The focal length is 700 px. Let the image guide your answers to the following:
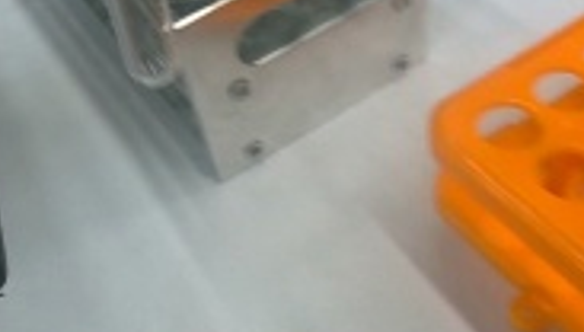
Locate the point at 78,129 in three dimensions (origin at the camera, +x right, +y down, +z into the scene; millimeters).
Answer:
(-89, -15, 289)

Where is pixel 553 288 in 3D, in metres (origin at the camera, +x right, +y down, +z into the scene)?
(0.070, 0.033, 0.185)

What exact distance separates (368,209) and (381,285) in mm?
31

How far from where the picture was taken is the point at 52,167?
0.906 ft

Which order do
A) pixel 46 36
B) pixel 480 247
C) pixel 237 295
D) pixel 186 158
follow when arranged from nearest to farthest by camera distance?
pixel 480 247 → pixel 237 295 → pixel 186 158 → pixel 46 36

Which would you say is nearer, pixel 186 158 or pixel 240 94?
pixel 240 94

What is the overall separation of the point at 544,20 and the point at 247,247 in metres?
0.161

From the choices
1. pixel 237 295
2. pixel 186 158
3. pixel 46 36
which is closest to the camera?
pixel 237 295

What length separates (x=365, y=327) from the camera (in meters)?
0.215

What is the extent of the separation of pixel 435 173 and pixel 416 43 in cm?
5.8

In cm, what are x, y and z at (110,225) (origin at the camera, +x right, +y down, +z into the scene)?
(-6.6, 2.1, 25.4)

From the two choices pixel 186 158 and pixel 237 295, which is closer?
pixel 237 295

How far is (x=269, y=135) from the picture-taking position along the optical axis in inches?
10.16

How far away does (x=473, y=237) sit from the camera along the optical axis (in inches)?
8.13

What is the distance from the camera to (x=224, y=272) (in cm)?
23.4

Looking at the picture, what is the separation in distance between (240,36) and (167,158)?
0.213ft

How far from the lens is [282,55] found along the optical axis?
238 millimetres

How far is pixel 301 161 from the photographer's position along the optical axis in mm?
262

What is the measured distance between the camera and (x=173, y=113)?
0.286 meters

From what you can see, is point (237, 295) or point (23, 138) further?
point (23, 138)

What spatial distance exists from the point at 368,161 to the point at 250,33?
6.4cm

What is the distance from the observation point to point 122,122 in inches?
11.29

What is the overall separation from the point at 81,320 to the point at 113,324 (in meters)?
0.011
